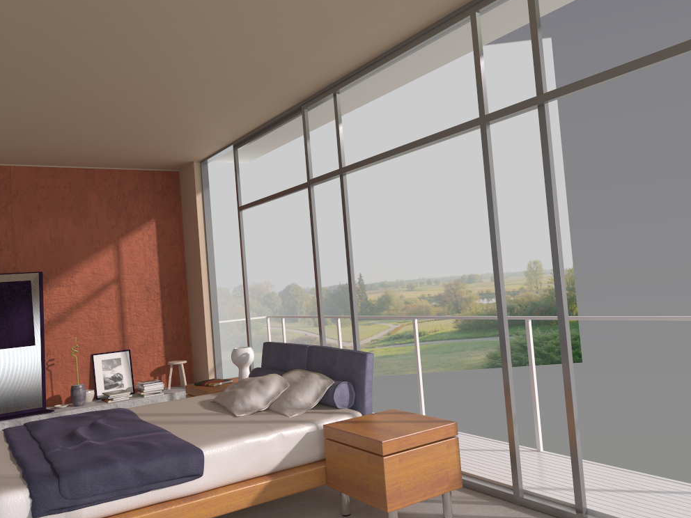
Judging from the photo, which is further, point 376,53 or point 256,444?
point 376,53

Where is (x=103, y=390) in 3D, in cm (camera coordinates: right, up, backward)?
(-297, -162, -760)

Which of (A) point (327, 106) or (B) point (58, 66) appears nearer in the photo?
(B) point (58, 66)

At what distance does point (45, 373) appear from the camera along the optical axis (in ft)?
24.1

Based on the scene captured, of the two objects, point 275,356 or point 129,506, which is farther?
point 275,356

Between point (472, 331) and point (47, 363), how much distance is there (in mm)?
18830

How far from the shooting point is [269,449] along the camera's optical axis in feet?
12.4

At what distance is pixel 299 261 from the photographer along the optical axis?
24948 millimetres

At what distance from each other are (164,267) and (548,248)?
737 inches

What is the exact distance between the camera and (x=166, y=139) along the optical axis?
6.74m

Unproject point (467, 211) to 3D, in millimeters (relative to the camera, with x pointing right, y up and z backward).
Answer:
(4783, 1877, -24259)

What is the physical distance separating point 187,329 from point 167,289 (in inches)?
23.4

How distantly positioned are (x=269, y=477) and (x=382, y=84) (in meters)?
3.42

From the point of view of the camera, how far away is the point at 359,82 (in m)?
5.09

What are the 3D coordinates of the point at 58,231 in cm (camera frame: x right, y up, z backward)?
(-349, 34, -755)

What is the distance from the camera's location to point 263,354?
5.70 meters

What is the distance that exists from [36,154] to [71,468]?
15.8 ft

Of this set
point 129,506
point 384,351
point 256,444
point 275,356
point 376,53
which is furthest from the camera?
point 384,351

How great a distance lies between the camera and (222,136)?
678cm

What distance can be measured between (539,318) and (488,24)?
2.13 metres

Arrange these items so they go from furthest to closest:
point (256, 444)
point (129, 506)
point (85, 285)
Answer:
point (85, 285), point (256, 444), point (129, 506)

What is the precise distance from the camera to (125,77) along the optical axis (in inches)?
188

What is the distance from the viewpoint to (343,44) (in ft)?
14.6
